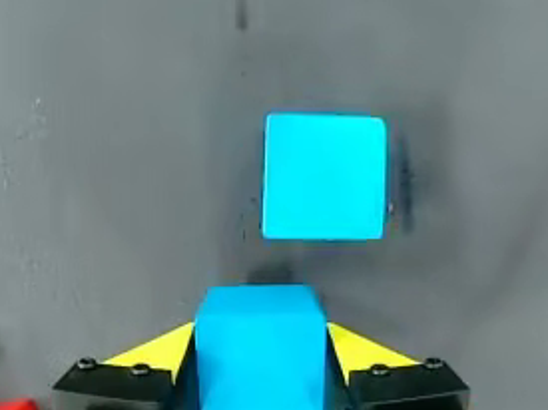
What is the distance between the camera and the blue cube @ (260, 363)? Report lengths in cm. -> 9.2 cm
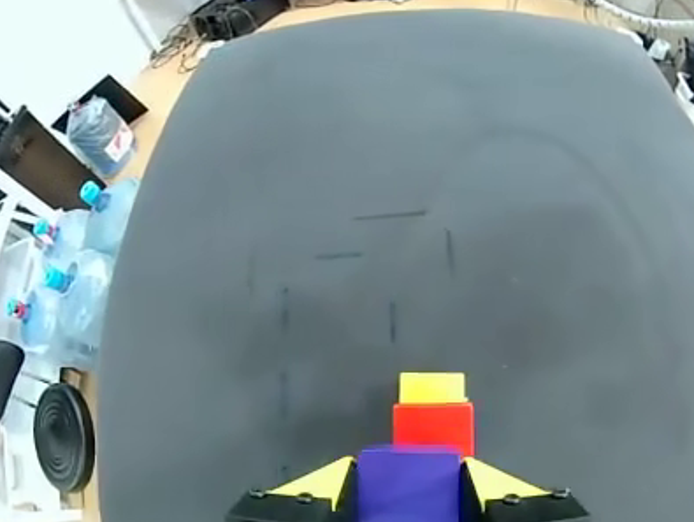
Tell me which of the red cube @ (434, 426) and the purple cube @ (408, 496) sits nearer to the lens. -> The purple cube
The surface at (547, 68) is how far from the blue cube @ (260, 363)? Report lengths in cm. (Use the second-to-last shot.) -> 14.0 cm
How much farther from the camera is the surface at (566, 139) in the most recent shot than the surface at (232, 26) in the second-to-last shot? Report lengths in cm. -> 18.5 cm
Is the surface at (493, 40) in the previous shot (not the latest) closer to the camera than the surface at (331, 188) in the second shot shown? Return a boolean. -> True
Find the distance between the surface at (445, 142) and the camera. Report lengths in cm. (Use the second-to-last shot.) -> 12.8 cm
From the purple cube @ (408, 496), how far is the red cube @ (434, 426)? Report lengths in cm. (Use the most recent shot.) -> 3.8 cm
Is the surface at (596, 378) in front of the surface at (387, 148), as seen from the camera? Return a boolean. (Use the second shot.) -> True
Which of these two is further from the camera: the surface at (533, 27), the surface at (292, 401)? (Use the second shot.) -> The surface at (533, 27)
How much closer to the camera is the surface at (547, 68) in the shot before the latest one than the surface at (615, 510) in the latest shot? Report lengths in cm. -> 4.1 cm
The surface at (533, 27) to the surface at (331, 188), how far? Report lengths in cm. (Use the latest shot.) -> 39.5 cm
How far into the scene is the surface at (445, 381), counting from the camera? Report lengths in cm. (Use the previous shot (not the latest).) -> 6.9 cm
